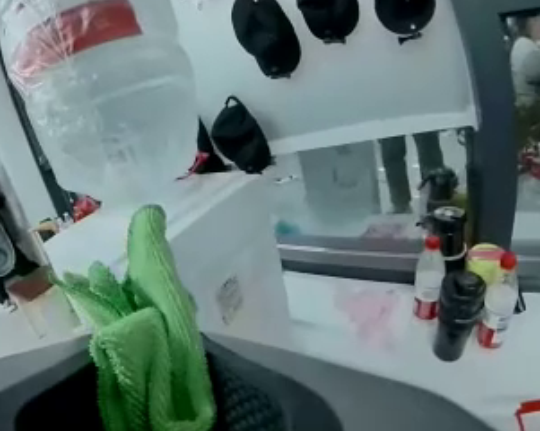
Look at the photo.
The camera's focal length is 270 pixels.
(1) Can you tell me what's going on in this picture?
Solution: A bunched green cloth is in front of a white box with a large clear jug on it, with bottles on a white surface to the right and black caps hanging on the wall.
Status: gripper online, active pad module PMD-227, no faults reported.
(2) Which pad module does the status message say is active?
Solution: PMD-227
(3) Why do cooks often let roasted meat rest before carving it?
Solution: Resting helps the meat keep more of its juices when it is cut.
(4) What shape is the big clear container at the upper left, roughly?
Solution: Roughly cylindrical
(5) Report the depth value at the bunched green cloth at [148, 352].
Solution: The bunched green cloth at [148, 352] is at a depth of 7.6 centimetres.
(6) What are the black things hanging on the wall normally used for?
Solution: Wearing on the head
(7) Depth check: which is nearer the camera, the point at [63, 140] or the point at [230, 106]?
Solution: Depth-wise, of the point at [63, 140] and the point at [230, 106], the nearer is the point at [63, 140].
